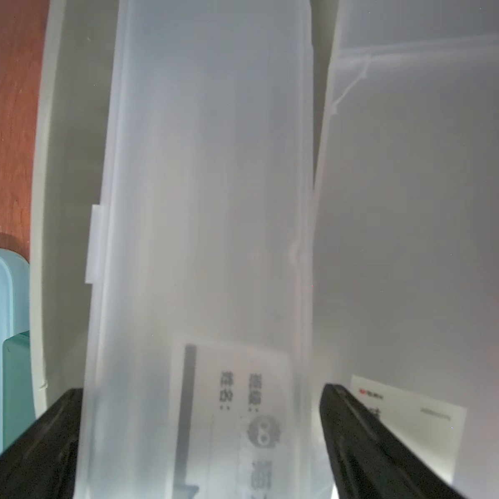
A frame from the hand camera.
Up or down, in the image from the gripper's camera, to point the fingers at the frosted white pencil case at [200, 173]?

Up

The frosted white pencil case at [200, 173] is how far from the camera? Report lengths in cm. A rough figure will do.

10 centimeters

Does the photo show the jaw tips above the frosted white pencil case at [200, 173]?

No

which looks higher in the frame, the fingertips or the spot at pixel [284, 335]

The spot at pixel [284, 335]

